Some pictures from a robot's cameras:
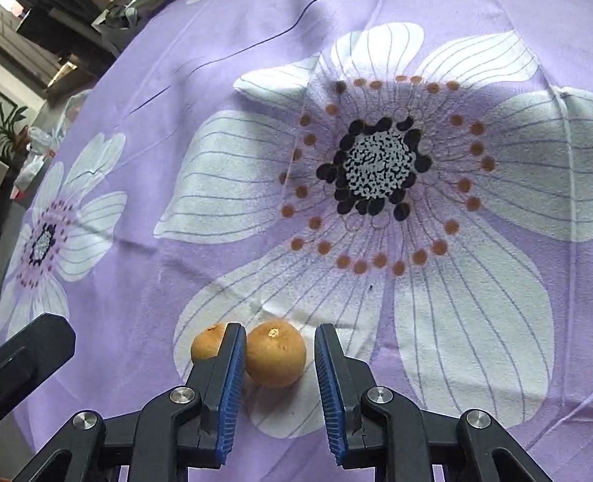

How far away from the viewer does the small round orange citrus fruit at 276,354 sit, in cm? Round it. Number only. 12
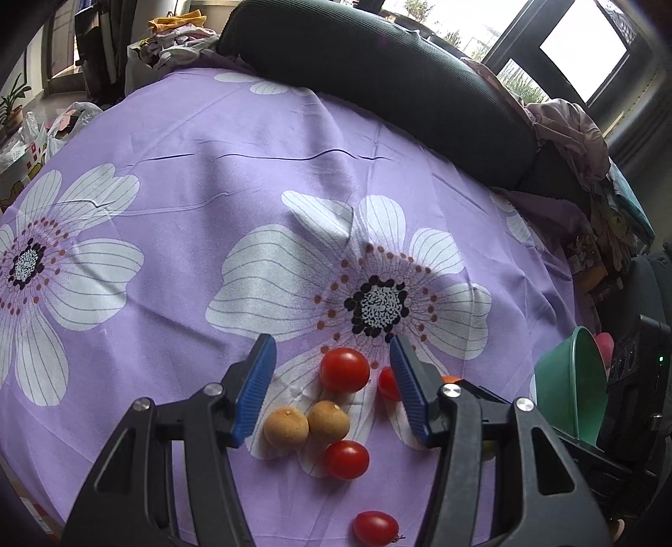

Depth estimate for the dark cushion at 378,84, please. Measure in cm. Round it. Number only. 38
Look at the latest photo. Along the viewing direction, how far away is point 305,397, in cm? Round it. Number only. 15
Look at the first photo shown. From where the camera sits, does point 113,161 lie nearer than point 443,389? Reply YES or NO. NO.
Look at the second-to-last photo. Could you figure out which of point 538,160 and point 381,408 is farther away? point 538,160
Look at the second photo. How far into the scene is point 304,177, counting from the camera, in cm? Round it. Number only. 25
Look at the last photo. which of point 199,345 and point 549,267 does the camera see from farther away point 549,267
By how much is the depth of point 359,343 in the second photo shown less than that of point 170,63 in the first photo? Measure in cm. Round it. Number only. 11
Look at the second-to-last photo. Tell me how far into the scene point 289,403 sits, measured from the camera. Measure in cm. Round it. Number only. 13
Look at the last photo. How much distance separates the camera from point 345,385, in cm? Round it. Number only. 15
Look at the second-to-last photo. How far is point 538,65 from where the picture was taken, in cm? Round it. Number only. 12
